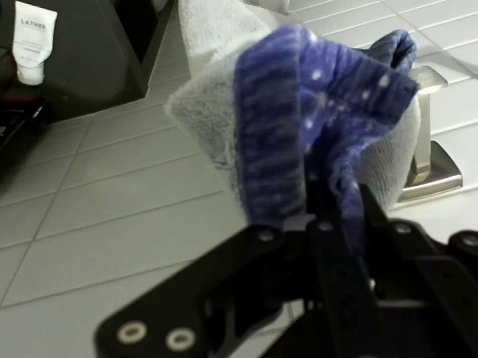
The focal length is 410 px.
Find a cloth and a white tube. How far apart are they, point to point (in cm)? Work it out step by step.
Cloth: pixel (270, 125), depth ≈ 13.7 cm
White tube: pixel (34, 42), depth ≈ 52.2 cm
Gap in the image plane ≈ 32.9 cm
Depth gap = 52.2 - 13.7 = 38.5 cm
Straight-line distance = sqrt(gap in the image plane^2 + depth gap^2) = sqrt(32.9^2 + 38.5^2) = 50.6 cm
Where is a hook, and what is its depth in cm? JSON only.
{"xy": [429, 158], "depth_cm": 29.8}
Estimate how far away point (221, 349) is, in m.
0.10
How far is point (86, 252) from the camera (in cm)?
35.4
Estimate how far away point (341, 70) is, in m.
0.15
